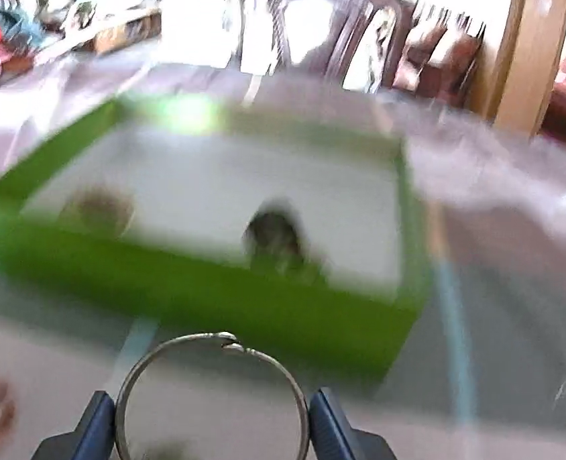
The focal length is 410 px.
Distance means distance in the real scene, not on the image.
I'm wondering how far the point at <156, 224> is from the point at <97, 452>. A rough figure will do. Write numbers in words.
Twenty-five centimetres
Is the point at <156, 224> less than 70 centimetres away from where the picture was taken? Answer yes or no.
Yes
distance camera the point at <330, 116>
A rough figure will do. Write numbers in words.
Fifty-seven centimetres
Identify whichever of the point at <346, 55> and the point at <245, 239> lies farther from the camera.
The point at <346, 55>
